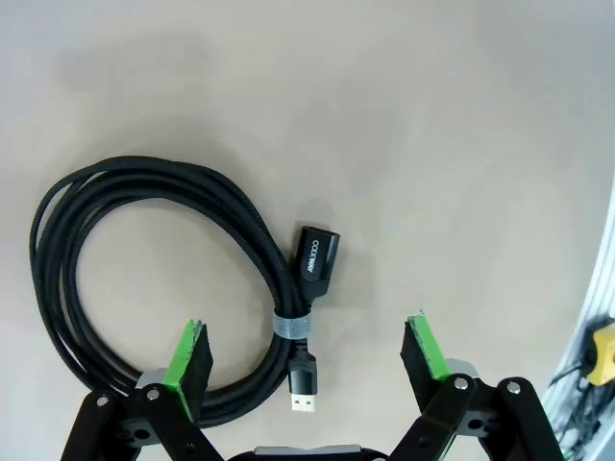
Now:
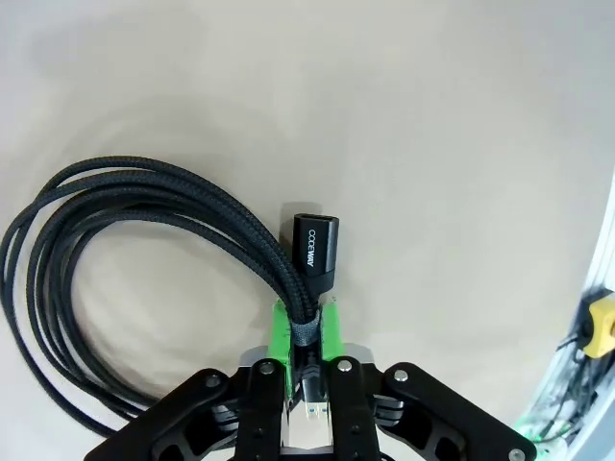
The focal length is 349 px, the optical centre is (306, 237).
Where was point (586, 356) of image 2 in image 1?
[590, 384]
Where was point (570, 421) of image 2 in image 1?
[572, 448]
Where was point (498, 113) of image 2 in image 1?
[501, 143]
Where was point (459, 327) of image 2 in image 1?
[463, 340]
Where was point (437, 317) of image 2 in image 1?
[443, 329]
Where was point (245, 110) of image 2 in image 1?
[279, 132]
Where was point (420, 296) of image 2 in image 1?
[427, 307]
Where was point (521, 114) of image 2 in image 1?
[522, 144]
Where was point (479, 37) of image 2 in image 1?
[486, 74]
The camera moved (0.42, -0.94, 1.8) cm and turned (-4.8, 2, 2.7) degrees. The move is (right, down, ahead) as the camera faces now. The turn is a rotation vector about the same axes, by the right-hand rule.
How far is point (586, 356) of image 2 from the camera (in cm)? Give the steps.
Match in image 1: (590, 384)
Lens distortion: too large to triangulate
Estimated depth ≈ 41.2 cm
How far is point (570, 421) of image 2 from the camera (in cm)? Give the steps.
Match in image 1: (572, 448)
Lens distortion: too large to triangulate
Estimated depth ≈ 43.6 cm
